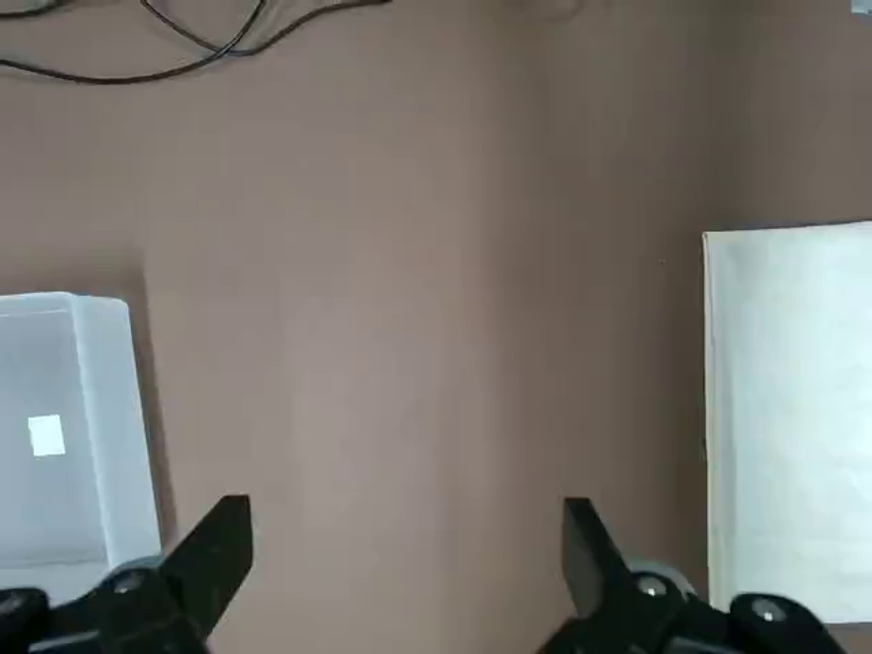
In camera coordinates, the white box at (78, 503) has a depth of 60.4 centimeters.
